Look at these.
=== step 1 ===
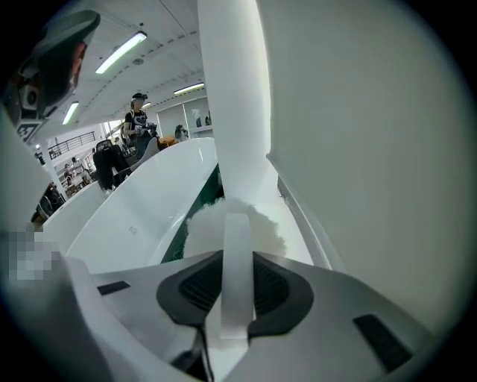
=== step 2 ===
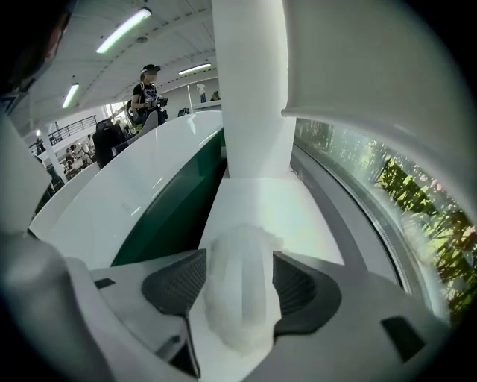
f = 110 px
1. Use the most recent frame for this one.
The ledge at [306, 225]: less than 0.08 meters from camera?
no
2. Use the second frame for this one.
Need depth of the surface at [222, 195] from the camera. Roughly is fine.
Looks like 0.30 meters.
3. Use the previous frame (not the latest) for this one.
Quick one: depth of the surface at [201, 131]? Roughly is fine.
It's 1.13 meters away.
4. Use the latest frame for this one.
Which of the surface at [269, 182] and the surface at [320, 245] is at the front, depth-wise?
The surface at [320, 245] is in front.
